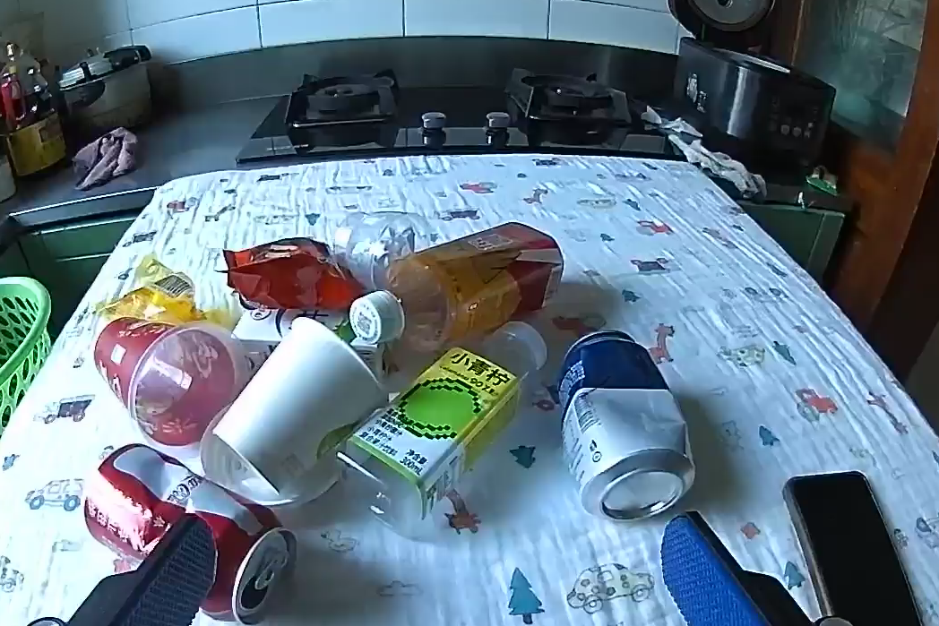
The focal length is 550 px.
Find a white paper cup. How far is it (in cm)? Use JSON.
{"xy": [308, 398], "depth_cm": 28.8}
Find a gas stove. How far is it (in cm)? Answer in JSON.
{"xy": [357, 115], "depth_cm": 91.2}
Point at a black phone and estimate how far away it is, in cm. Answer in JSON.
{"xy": [856, 572], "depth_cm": 24.3}
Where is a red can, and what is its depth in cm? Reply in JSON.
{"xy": [144, 491], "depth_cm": 24.4}
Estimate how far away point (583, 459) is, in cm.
28.4
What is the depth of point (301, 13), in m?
1.017
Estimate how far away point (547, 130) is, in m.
0.874
